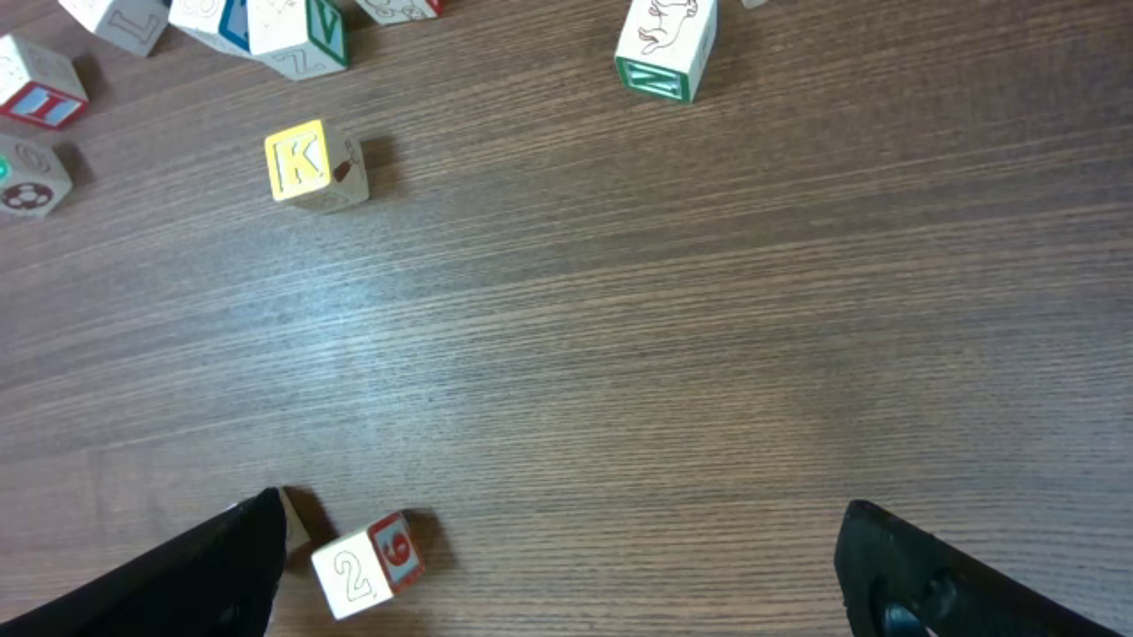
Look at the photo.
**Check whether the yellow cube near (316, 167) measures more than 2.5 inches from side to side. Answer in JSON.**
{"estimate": false}

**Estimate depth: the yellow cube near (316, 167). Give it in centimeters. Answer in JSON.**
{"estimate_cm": 24.3}

